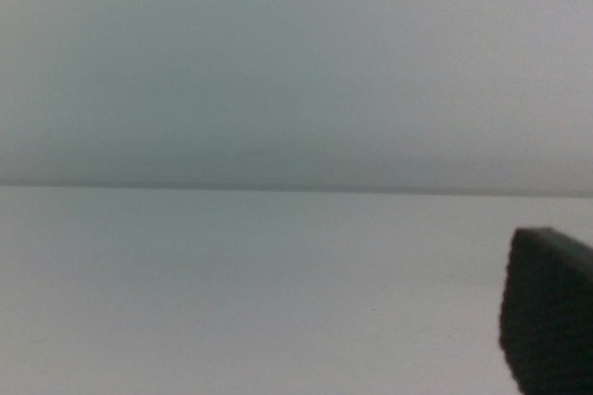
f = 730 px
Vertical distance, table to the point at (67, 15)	13cm
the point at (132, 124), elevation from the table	4cm
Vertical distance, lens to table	28cm
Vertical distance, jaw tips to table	21cm
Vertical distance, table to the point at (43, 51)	10cm
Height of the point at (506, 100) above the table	7cm
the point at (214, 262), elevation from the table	0cm
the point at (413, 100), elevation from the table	6cm
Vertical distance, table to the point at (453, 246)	0cm
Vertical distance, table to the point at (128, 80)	8cm
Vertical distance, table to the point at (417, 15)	14cm
